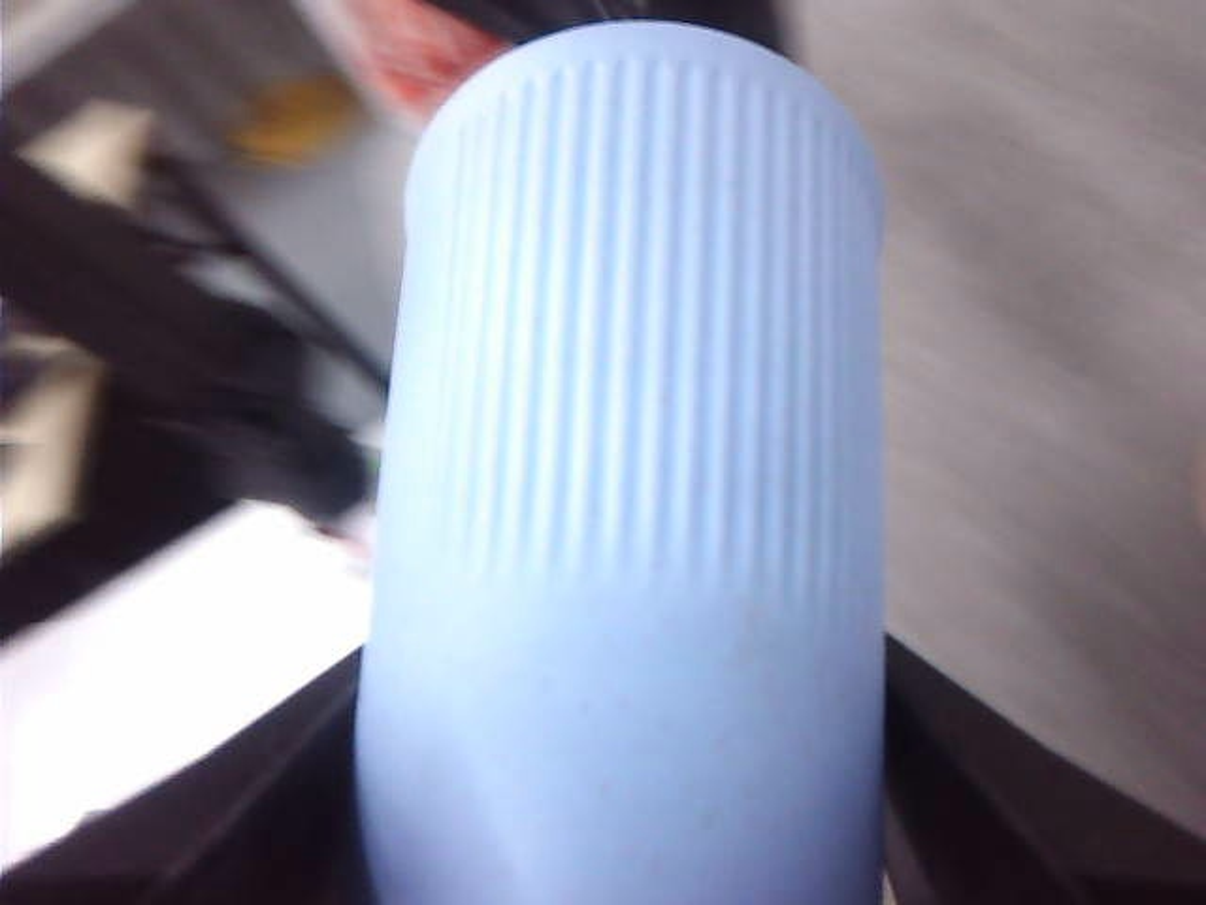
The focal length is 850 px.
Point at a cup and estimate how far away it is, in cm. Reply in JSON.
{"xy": [630, 470], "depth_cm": 7.4}
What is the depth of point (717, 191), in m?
0.082
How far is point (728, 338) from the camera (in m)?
0.078
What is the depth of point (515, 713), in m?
0.071
